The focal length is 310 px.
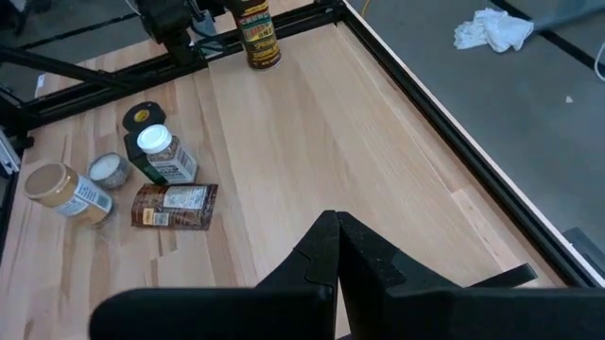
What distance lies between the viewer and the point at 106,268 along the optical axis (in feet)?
1.465

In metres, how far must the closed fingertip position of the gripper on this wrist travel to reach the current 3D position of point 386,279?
0.049

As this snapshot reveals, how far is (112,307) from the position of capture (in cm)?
3.5

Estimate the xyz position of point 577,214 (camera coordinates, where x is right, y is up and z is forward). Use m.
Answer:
(1.047, -0.169, 1.181)

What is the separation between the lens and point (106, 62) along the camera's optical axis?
73.0 cm

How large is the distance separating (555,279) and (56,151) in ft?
2.765

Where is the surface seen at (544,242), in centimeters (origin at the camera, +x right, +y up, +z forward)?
(29.6, -8.9, 37.9)

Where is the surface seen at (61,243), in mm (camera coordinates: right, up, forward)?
(-392, -114, 479)

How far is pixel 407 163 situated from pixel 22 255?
23.35 inches

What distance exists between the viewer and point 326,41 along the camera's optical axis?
43.5 cm

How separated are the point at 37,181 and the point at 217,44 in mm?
429

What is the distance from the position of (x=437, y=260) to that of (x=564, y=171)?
4.661 feet

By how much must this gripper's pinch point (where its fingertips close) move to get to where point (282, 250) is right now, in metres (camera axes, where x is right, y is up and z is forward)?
(-0.035, -0.054, 0.171)

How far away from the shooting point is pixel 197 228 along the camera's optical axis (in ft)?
1.518

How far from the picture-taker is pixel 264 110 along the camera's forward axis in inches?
14.79

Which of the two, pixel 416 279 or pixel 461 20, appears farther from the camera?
pixel 461 20

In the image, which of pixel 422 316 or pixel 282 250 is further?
pixel 282 250

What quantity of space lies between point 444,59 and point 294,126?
1.695m

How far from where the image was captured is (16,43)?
2.354 m

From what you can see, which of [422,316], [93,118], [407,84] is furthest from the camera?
[93,118]

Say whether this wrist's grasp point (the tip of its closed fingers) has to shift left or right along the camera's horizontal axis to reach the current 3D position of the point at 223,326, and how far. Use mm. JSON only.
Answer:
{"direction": "left", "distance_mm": 21}

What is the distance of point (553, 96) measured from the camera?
1499mm

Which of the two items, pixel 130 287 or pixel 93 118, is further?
pixel 93 118

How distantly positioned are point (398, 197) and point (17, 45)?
325.5 centimetres

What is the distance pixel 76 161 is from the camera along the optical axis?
1.869ft

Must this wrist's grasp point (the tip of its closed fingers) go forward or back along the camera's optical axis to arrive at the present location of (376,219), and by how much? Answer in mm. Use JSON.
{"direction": "forward", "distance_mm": 174}

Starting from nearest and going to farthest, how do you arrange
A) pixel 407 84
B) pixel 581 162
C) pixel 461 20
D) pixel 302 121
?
pixel 302 121 < pixel 407 84 < pixel 581 162 < pixel 461 20
